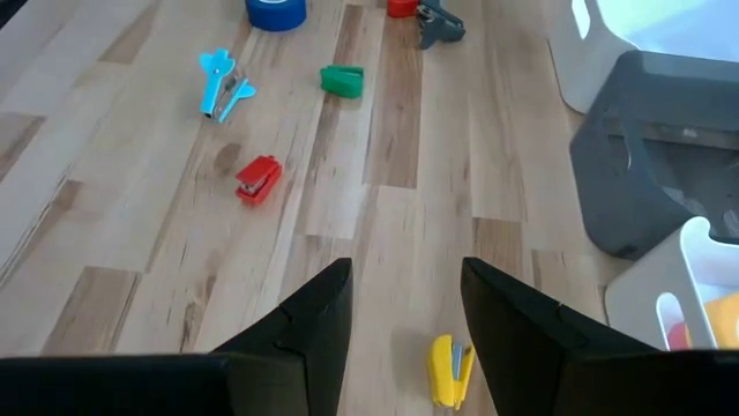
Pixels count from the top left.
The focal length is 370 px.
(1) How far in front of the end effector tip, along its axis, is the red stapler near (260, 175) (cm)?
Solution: 16.6 cm
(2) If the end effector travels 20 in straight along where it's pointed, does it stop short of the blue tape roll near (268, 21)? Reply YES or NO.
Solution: NO
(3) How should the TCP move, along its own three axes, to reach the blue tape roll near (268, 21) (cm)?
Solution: left 11.8 cm; up 10.1 cm; forward 31.3 cm
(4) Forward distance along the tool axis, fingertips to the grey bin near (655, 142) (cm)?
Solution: 23.9 cm
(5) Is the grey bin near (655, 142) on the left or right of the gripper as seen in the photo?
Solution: right
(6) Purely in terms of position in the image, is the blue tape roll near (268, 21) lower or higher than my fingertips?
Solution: higher
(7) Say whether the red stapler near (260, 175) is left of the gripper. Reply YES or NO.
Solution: YES
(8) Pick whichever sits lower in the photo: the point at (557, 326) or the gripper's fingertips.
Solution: the point at (557, 326)
